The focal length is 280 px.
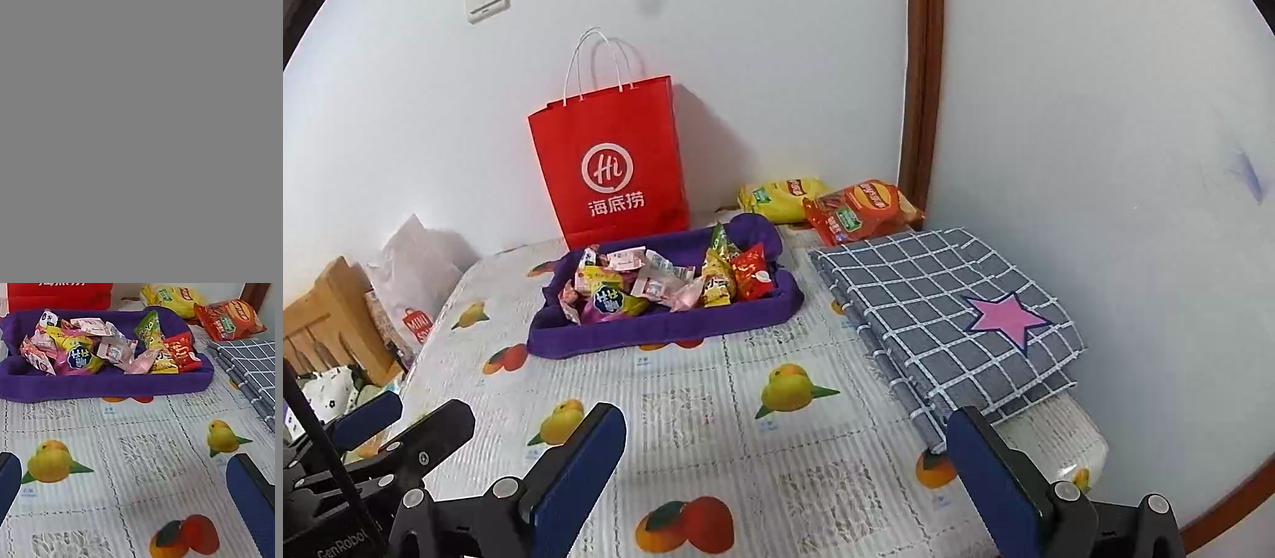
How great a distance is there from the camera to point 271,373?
513mm

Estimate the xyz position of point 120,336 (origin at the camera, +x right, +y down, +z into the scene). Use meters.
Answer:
(-0.028, -0.137, 0.446)

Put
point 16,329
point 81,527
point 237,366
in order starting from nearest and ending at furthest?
point 81,527, point 16,329, point 237,366

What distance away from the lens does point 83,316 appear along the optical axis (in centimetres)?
52.4

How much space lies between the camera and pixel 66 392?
0.388 metres

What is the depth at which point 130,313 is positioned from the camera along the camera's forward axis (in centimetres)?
55.1

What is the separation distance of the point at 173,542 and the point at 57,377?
0.258 metres

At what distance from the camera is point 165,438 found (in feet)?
1.271

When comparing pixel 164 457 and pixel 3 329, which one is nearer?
pixel 164 457

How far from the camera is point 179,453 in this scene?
0.373 meters

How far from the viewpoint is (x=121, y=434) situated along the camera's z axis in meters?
0.377

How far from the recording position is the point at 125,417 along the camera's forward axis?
0.398 metres

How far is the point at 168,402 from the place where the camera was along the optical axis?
438 mm

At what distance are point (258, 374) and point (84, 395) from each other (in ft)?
1.056

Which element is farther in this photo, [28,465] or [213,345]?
[213,345]

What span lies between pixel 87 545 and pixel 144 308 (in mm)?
565

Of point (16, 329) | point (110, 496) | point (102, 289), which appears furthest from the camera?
point (102, 289)

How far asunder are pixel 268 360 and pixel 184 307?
0.235 meters

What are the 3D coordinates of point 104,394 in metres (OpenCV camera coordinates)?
(-0.049, -0.038, 0.409)

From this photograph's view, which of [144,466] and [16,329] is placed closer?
[144,466]

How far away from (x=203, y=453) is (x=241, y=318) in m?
0.406

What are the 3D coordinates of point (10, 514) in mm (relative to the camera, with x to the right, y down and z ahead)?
(-133, 104, 267)

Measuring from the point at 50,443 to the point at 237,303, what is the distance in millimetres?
567
